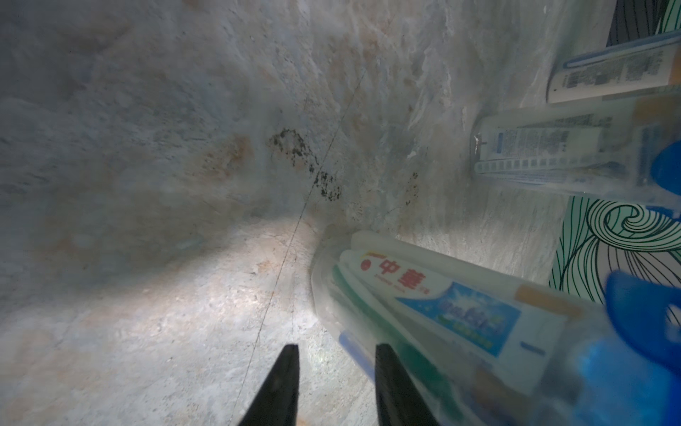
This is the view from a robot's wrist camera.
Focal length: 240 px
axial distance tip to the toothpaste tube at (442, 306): 12 mm.
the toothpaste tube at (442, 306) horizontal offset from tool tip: 45 mm right.
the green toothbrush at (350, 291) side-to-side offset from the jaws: 8 mm right.
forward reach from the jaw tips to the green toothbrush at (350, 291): 38 mm.
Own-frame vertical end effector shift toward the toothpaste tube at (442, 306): Up.
